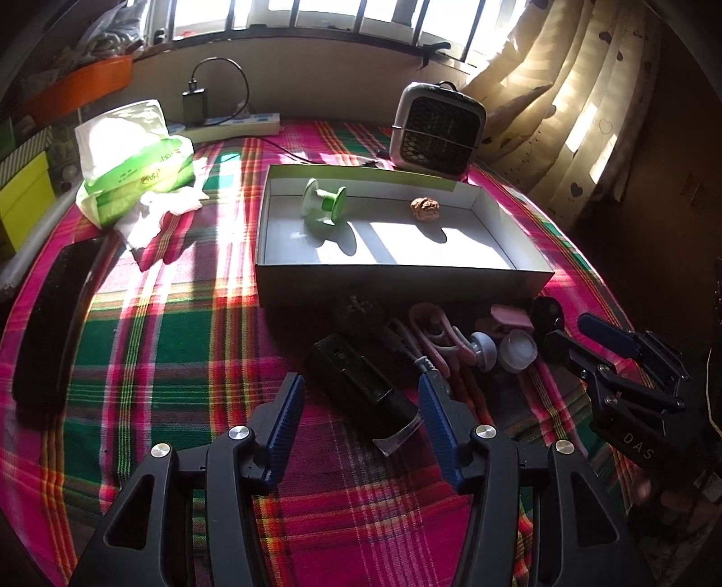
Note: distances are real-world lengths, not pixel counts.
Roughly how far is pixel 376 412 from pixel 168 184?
29.2 centimetres

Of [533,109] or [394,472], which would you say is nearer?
[394,472]

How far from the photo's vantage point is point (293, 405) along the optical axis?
10.0 cm

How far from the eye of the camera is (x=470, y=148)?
30.4 centimetres

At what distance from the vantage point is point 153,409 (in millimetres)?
114

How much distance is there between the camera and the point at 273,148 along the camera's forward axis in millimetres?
342

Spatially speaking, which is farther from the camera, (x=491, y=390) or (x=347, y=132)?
(x=347, y=132)

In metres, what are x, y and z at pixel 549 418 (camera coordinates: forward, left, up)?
(0.152, -0.133, -0.079)

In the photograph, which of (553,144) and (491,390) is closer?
(491,390)

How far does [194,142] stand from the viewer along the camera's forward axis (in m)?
0.340

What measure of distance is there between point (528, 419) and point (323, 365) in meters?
0.139

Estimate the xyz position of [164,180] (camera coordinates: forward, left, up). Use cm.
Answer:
(21.4, 20.4, 13.1)

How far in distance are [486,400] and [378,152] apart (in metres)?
0.372

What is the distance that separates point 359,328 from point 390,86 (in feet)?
2.039

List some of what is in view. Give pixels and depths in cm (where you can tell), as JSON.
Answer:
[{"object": "walnut", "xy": [425, 208], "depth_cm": 24.8}, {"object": "pink clip", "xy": [510, 319], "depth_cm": 17.4}, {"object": "green tissue pack", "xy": [136, 163]}, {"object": "small grey fan heater", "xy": [438, 124], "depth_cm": 29.1}, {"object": "open white-lined box", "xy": [397, 280], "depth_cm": 16.9}, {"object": "green spool", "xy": [323, 201], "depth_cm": 21.8}]

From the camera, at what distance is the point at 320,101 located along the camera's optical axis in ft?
1.608

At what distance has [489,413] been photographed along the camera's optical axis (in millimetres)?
151

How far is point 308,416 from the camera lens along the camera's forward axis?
0.437ft
